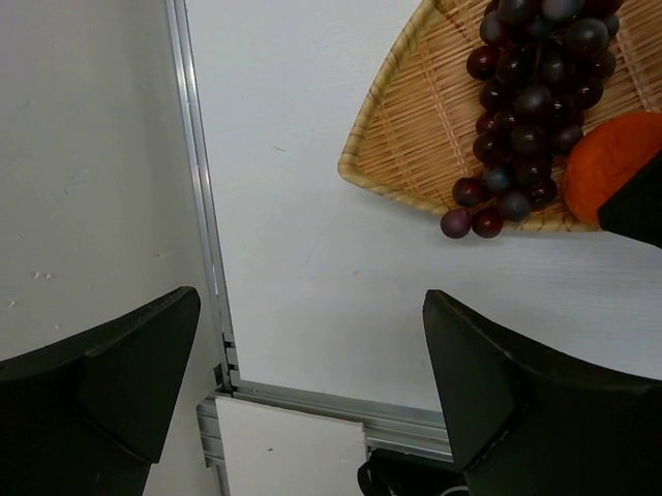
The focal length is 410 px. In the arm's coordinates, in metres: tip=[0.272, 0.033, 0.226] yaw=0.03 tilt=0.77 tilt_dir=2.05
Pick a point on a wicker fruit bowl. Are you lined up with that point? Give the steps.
Wicker fruit bowl: at (408, 149)
Spot straight below the gripper: (418, 223)
Gap right in the image ≈ -0.004 m
Gap up in the image ≈ 0.060 m
Image right, in the arm's axes = (cos(yaw), sin(yaw)) = (cos(0.03), sin(0.03)) = (1.000, 0.030)
Image up, in the arm's axes = (-sin(yaw), cos(yaw)) = (-0.030, 1.000)
Move = gap right × image right + gap up × image up = -0.004 × (1.000, 0.030) + 0.060 × (-0.030, 1.000) = (-0.006, 0.060) m
Target = tip + move = (0.272, 0.033) + (-0.006, 0.060) = (0.266, 0.093) m
Length of the move = √((-0.006)² + 0.060²) = 0.060 m
Lined up (within 0.02 m)? 0.060 ≥ 0.02, so no
